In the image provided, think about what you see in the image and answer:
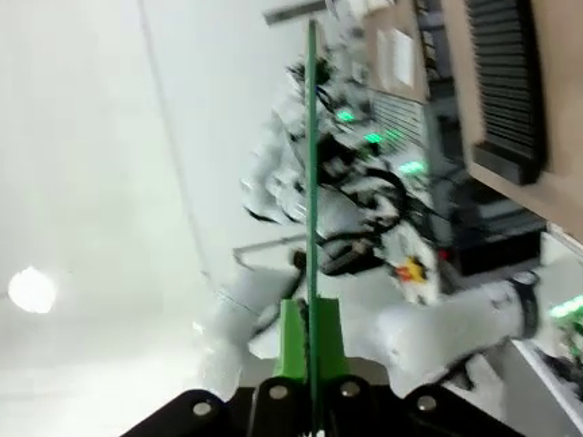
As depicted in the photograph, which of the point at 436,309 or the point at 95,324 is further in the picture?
the point at 95,324

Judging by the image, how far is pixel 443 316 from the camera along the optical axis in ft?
2.563

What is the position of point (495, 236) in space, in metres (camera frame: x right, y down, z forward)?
(0.908, 0.088, 2.027)

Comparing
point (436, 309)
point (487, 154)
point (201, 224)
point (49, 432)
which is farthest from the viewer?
point (201, 224)

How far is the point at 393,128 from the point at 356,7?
61.7 centimetres

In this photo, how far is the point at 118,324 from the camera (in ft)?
18.650

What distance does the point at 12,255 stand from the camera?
5.345 meters

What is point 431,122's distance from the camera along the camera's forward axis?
1801 millimetres

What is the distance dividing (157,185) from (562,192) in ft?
17.143

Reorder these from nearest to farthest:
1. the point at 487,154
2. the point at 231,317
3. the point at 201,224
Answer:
the point at 487,154 < the point at 231,317 < the point at 201,224

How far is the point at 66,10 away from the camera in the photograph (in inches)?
181.13

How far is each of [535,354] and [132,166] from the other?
5016 mm

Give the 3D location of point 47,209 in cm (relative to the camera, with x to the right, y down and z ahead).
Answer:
(-289.1, -7.9, 526.5)

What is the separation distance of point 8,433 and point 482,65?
17.088 feet

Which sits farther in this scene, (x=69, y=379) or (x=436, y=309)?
(x=69, y=379)

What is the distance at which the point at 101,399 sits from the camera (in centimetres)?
435.3

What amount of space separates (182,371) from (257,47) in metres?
3.507

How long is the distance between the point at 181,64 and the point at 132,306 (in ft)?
9.925

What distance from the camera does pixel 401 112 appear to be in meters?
2.094

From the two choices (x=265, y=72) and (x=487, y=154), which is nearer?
(x=487, y=154)

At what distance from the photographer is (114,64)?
16.081 ft

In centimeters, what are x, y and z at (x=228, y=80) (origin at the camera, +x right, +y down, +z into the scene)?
(-69.7, -152.5, 518.1)

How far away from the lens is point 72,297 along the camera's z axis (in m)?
5.660
